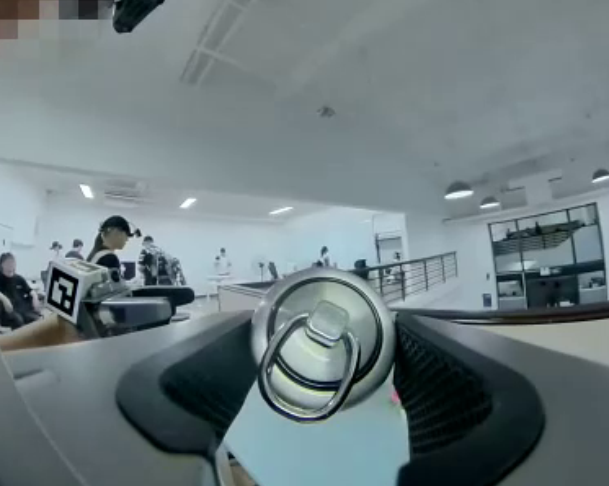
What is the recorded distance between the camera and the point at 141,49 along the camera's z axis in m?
1.86

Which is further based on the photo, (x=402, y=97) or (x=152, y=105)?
(x=402, y=97)

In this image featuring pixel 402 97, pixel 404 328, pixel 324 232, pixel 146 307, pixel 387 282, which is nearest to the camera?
pixel 404 328

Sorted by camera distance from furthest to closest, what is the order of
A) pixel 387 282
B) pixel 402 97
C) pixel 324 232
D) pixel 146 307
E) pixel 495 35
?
pixel 324 232 > pixel 387 282 > pixel 402 97 > pixel 495 35 > pixel 146 307

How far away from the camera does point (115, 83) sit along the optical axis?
2.04 metres

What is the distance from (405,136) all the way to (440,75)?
168.8cm

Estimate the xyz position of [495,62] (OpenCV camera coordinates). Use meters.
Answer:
(2.717, -2.468, 2.253)

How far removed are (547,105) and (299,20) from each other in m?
4.78

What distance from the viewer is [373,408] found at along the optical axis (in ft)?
2.77

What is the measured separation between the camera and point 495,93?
9.334ft

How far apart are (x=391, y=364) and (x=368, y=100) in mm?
4035

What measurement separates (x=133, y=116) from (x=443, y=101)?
4473 millimetres

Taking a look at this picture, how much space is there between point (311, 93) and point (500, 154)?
5147 millimetres

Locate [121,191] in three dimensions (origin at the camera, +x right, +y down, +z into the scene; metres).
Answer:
(-4.366, -1.043, 5.086)

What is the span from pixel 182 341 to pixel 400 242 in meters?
6.34

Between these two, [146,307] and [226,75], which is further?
[226,75]

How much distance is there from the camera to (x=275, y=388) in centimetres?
10.5

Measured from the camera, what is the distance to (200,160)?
9.190 feet

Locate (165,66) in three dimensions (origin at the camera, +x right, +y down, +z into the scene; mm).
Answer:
(-1650, -1921, 2155)

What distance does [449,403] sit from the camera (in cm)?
7.4

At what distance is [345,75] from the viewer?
2.80 metres

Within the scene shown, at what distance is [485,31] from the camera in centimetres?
180.4

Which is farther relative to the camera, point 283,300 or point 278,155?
point 278,155
